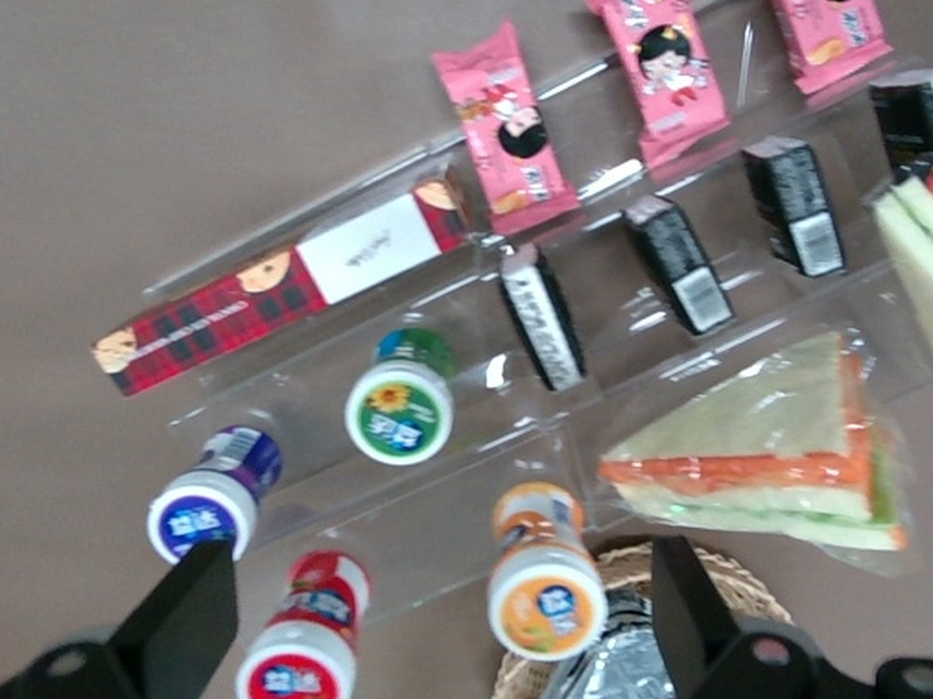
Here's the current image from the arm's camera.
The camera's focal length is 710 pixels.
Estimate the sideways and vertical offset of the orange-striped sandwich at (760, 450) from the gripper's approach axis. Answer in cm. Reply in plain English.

The in-plane displacement from the gripper axis to the orange-striped sandwich at (760, 450) amounts to 13.0 cm right and 3.7 cm down.

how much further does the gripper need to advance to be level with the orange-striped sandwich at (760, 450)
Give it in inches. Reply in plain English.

Along the gripper's pointing direction, the orange-striped sandwich at (760, 450) lies ahead of the fingertips by 6.6 in.

